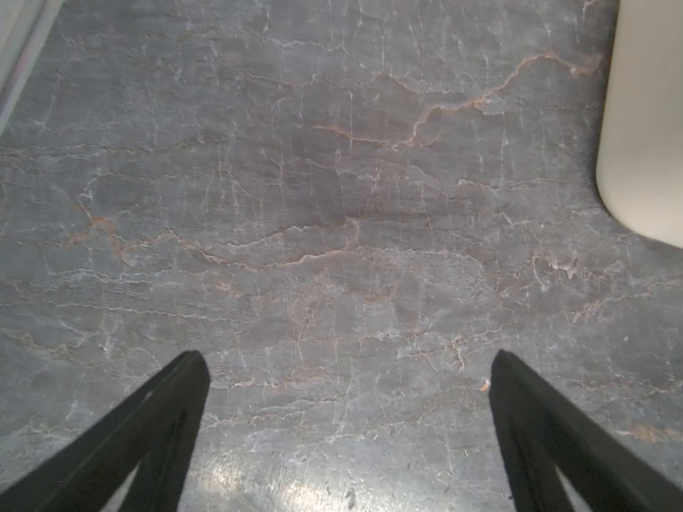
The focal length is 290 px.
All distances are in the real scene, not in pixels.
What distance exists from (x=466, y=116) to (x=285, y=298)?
8.44 inches

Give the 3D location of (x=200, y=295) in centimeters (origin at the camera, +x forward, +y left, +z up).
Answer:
(20.5, 10.1, -2.6)

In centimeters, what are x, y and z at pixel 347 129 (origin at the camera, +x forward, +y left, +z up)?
(23.9, -0.5, 10.0)

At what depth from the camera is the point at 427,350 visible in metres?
0.211

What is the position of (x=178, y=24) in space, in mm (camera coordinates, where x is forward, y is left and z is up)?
(246, 143, 190)

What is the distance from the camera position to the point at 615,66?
0.255m

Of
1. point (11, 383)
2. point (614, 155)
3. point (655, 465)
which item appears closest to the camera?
point (11, 383)

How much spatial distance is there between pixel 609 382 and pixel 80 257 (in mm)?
400

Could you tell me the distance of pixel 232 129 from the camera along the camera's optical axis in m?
0.231

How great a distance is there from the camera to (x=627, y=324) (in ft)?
0.756

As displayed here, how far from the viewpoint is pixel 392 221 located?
228 mm

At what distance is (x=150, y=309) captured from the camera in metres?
0.200

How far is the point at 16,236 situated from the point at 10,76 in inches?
5.04

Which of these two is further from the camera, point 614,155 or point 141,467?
point 614,155

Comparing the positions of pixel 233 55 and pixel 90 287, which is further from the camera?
pixel 233 55

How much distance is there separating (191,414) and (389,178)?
7.85 inches

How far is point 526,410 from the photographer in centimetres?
8.0

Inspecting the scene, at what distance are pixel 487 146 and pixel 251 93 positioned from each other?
8.17 inches

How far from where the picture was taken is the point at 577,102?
0.888ft

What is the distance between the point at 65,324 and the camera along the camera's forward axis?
194mm

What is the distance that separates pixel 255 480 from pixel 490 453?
0.159m

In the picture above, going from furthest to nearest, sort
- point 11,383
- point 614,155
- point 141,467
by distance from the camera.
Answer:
point 614,155 > point 11,383 > point 141,467

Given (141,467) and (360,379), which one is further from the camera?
(360,379)
